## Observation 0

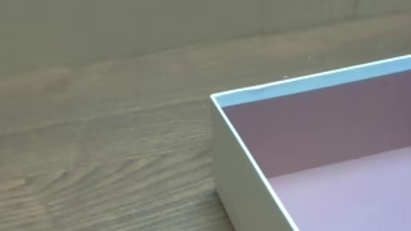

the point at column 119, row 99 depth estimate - 49.8 cm
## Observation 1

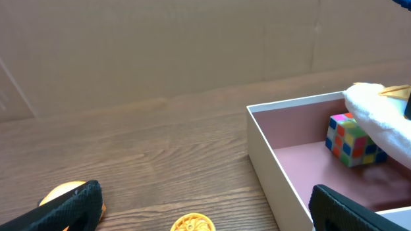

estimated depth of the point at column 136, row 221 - 27.8 cm
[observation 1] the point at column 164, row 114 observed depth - 52.1 cm
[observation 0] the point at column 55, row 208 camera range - 34.7 cm
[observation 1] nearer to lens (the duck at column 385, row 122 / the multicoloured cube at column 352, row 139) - The duck
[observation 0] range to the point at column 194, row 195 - 35.5 cm
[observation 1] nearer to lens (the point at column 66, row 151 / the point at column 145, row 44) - The point at column 66, row 151
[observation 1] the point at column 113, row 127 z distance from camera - 50.2 cm
